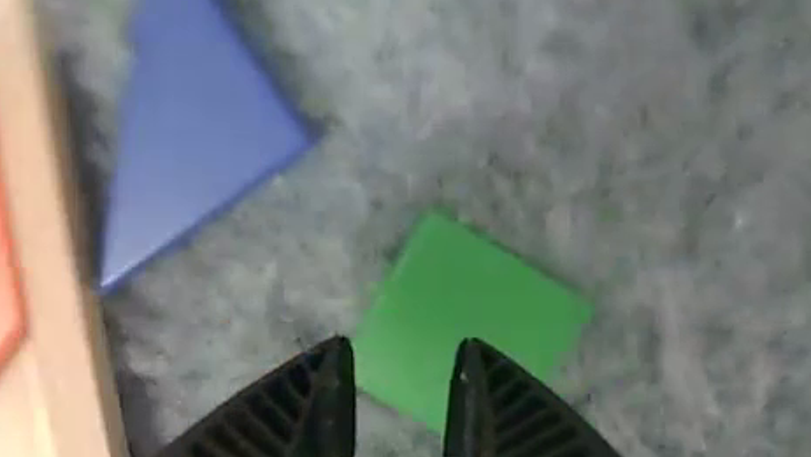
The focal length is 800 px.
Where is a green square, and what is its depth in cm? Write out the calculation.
Location: (478, 303)
Endpoints: (412, 418), (513, 255)
Size in the image = √((513 - 412)² + (418 - 255)²) = 192 px
Actual size ≈ 3.6 cm
Depth = focal length × actual size / size in the image = 800 × 3.6 / 192 = 15.0 cm
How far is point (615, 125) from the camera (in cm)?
15.2
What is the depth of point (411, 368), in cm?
14.9
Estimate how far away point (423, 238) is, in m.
0.147
